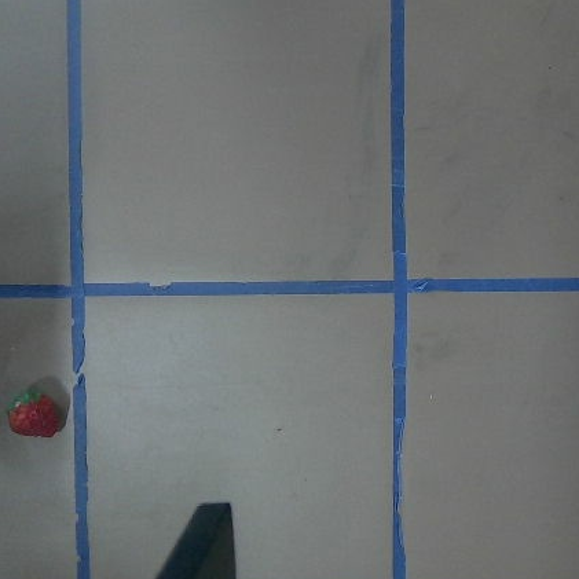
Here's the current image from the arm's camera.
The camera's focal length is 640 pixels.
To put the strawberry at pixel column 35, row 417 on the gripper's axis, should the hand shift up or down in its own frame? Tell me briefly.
Move down.
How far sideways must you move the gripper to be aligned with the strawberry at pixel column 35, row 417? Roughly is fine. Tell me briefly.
Something like 10 inches left.
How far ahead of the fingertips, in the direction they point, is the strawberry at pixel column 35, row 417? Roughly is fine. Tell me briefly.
The strawberry at pixel column 35, row 417 is 12 inches ahead.
